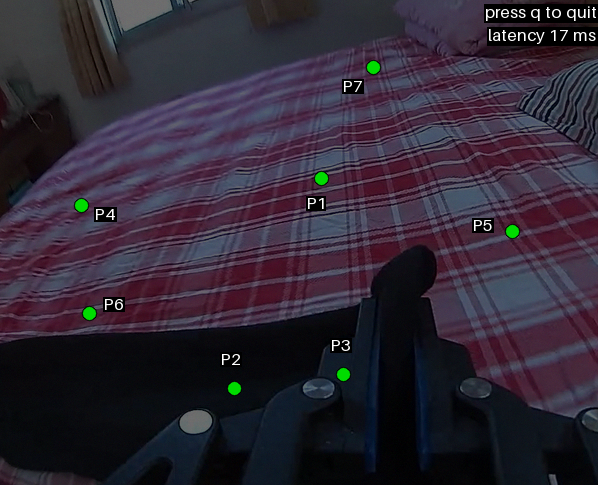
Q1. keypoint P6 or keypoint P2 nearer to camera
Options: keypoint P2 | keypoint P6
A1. keypoint P2

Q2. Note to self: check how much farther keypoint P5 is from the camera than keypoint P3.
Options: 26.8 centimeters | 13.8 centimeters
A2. 26.8 centimeters

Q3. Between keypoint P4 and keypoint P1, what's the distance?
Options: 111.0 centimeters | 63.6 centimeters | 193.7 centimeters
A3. 63.6 centimeters

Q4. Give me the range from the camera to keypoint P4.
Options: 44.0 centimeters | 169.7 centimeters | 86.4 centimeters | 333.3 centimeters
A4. 86.4 centimeters

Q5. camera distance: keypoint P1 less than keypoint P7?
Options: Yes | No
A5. Yes

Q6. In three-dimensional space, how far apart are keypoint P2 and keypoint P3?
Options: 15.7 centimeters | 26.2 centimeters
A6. 15.7 centimeters

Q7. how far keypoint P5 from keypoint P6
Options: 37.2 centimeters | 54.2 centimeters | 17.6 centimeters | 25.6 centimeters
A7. 54.2 centimeters

